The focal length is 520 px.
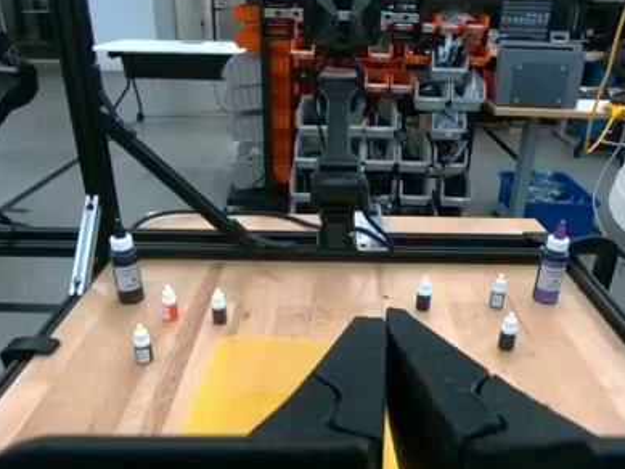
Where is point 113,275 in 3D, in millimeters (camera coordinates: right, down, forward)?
(-292, 61, 778)

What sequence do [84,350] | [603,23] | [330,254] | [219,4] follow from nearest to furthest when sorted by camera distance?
[84,350] < [330,254] < [603,23] < [219,4]

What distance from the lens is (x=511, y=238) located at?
2.806ft

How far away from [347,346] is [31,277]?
2.751 m

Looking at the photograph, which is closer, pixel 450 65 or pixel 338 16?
pixel 338 16

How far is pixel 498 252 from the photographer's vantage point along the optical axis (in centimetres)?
81.5

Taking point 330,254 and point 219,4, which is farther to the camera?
point 219,4

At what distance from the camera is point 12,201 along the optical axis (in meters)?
3.060

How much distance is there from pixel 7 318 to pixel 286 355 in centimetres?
199.9

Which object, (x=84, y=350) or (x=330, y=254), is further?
(x=330, y=254)

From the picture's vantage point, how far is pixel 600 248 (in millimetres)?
787

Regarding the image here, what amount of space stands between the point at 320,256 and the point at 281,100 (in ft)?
6.331

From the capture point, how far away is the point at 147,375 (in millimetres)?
584

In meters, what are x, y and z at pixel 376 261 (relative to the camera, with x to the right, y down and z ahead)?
(0.102, 0.042, 0.818)

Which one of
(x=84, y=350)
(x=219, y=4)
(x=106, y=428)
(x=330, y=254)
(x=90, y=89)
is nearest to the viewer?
(x=106, y=428)

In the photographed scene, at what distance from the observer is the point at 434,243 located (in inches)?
33.56

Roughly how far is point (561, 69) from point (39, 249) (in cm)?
213.9

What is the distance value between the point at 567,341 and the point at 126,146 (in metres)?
0.653

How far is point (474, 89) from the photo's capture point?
2211 millimetres

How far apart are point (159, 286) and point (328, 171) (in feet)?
0.973

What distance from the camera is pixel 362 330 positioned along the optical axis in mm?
93

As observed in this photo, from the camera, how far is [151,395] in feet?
1.813

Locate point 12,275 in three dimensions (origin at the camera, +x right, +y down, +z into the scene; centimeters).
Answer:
(-140.8, 19.3, 248.8)
